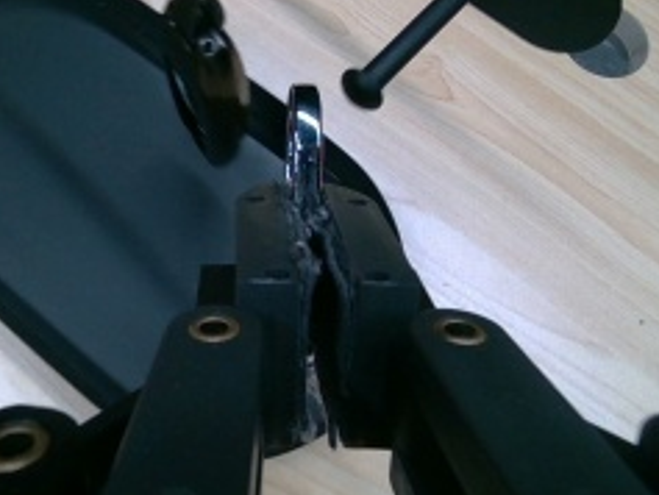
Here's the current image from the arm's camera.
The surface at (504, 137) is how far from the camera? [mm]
Close to 330 millimeters.
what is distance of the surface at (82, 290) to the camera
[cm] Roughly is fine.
It's 27 centimeters away.
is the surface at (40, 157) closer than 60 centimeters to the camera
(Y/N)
Y
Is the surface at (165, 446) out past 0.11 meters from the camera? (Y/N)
N
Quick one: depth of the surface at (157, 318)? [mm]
Its depth is about 276 millimeters.
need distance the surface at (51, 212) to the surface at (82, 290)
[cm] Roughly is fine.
The distance is about 4 centimeters.
